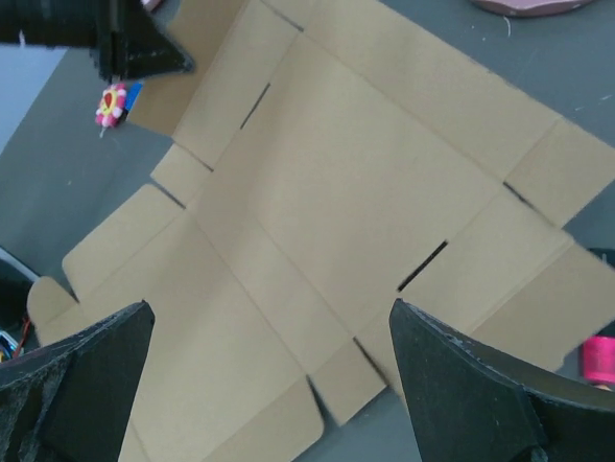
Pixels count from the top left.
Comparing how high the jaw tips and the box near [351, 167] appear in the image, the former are lower.
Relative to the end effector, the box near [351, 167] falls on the right.
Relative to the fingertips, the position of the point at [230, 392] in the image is lower.
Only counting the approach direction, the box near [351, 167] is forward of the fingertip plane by 229 mm.
